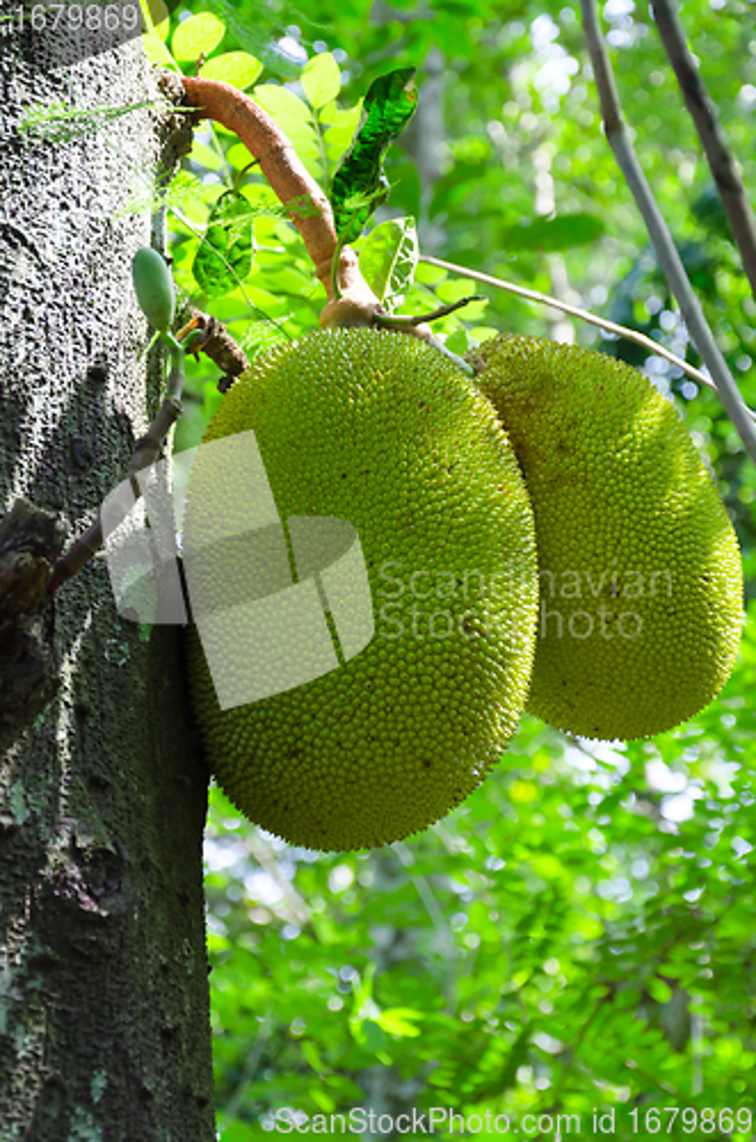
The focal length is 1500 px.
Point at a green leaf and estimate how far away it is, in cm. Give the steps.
Pixel: (371, 151)
Edge pixels: (341, 240), (403, 69)
Size in the image = sqrt((403 - 341)^2 + (240 - 69)^2) = 182 px
Physical size: about 13.0 cm
Distance from the camera = focal length * physical size / size in the image = 1500 * 13.0 / 182 = 107.1 cm
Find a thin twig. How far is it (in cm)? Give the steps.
Pixel: (423, 316)
Edge pixels: (378, 323), (483, 300)
Size in the image = sqrt((483 - 378)^2 + (323 - 300)^2) = 107 px
Physical size: about 8.1 cm
Distance from the camera = focal length * physical size / size in the image = 1500 * 8.1 / 107 = 113.6 cm
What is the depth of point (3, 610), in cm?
78.7
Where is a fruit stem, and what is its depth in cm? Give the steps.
Pixel: (291, 197)
Edge pixels: (215, 81), (371, 323)
Size in the image = sqrt((371 - 215)^2 + (323 - 81)^2) = 288 px
Physical size: about 22.0 cm
Distance from the camera = focal length * physical size / size in the image = 1500 * 22.0 / 288 = 114.6 cm
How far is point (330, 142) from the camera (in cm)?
131.4
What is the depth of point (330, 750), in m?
0.95
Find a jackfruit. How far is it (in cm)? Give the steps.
Pixel: (419, 576)
Edge pixels: (364, 846), (378, 334)
Size in the image = sqrt((378 - 364)^2 + (846 - 334)^2) = 512 px
Physical size: about 33.5 cm
Distance from the camera = focal length * physical size / size in the image = 1500 * 33.5 / 512 = 98.1 cm
